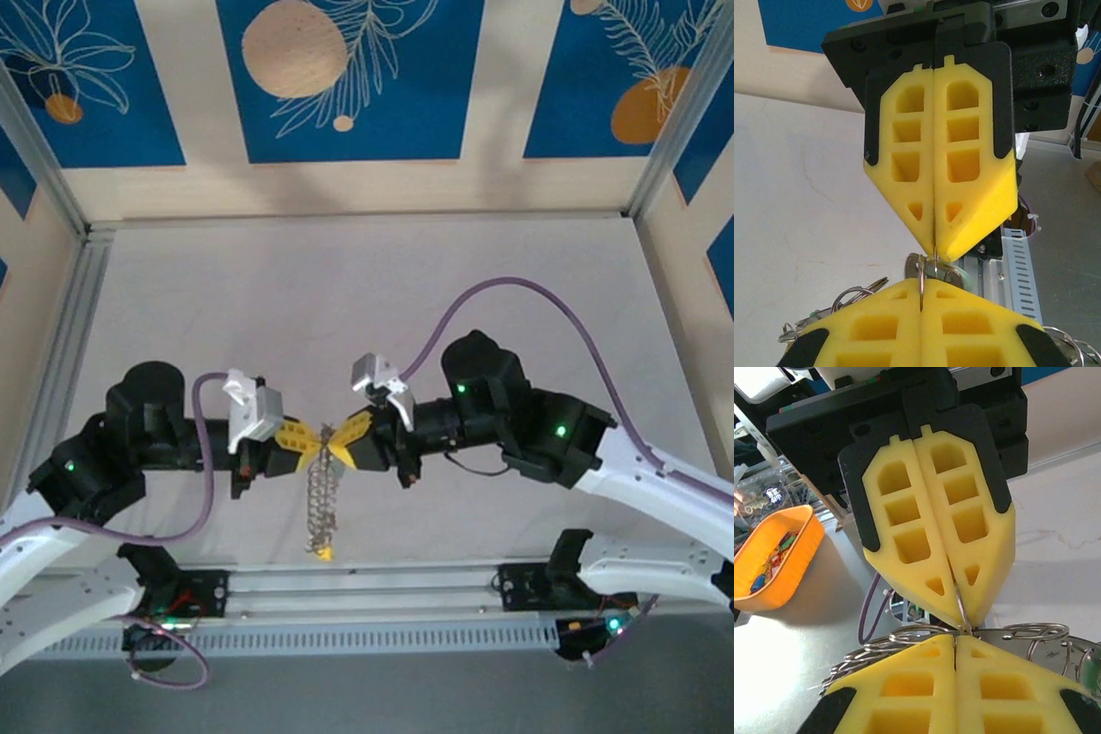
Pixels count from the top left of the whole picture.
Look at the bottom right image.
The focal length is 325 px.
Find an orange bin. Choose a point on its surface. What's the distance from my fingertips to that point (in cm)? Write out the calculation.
Where the fingertips would meet: pixel (957, 652), depth ≈ 9.4 cm
Orange bin: pixel (768, 554), depth ≈ 73.9 cm
Ahead = object depth - fingertip depth = 73.9 - 9.4 = 64.5 cm
Right of the fingertips ≈ -42.3 cm
Down from the fingertips ≈ 0.9 cm
Distance = sqrt(ahead^2 + right^2 + down^2) = sqrt(64.5^2 + (-42.3)^2 + 0.9^2) = 77.1 cm
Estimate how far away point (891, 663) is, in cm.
7.4
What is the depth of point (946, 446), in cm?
10.7
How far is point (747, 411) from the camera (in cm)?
38.6
